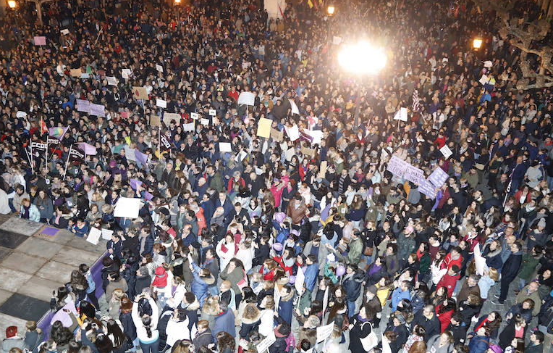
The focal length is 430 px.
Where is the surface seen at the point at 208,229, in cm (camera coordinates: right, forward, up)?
(-152, 955, -118)

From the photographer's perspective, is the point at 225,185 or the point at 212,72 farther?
the point at 212,72

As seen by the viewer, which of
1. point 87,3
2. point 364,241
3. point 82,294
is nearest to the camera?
point 82,294

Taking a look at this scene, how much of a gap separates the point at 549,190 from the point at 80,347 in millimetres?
10347

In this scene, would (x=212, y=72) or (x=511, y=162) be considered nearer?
(x=511, y=162)

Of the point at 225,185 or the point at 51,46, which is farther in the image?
the point at 51,46

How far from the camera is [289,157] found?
11952 millimetres

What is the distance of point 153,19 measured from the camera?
23.6 m

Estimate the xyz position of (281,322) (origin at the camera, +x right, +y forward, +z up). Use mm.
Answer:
(69, 6429, -2193)

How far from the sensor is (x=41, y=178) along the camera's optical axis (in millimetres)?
10059

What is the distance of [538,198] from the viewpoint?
964 centimetres

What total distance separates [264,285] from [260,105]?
8.38 metres

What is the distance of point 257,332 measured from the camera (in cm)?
596

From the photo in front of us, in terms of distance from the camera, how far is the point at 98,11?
24905mm

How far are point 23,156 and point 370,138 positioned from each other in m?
9.93

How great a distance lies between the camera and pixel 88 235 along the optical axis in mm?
8890

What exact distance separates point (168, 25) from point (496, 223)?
1905 cm

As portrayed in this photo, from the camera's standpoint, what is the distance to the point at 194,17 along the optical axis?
901 inches

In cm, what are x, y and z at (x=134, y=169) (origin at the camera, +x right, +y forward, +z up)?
(-356, 1061, 16)

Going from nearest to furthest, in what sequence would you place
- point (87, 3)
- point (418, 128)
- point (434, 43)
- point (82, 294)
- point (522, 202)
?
point (82, 294)
point (522, 202)
point (418, 128)
point (434, 43)
point (87, 3)

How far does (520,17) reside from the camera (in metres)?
24.4

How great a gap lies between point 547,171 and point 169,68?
1399cm

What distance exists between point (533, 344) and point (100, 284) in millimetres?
7500
